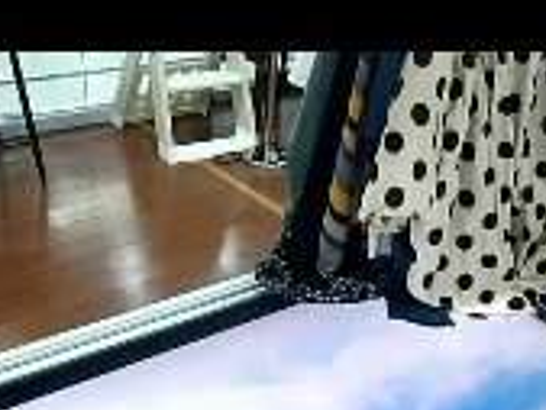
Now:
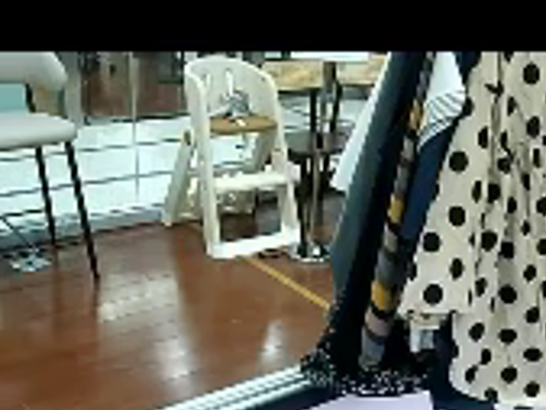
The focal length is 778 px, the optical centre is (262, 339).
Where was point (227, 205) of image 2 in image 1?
[181, 105]
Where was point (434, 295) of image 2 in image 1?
[395, 198]
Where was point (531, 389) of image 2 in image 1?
[486, 295]
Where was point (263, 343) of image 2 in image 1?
[219, 251]
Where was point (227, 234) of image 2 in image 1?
[181, 136]
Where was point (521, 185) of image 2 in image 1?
[484, 83]
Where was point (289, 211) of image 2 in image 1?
[244, 113]
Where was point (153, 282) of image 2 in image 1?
[104, 187]
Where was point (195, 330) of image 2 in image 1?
[148, 237]
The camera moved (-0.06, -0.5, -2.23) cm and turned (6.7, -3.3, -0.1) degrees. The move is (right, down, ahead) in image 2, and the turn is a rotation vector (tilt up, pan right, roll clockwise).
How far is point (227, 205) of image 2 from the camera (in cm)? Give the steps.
Match in image 1: (181, 105)
Lens distortion: small
Corrected for the turn = (181, 105) rotated by (-6.7, 3.3, 0.1) degrees = (228, 202)
Parallax in y = 202 - 205 = -3 px, too small to triangulate
Depth by eye ≈ 372.2 cm
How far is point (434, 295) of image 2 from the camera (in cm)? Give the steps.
Match in image 1: (395, 198)
Lens distortion: small
Corrected for the turn = (395, 198) rotated by (-6.7, 3.3, 0.1) degrees = (440, 290)
Parallax in x = 440 - 434 = 6 px, too small to triangulate
Depth by eye ≈ 104.6 cm
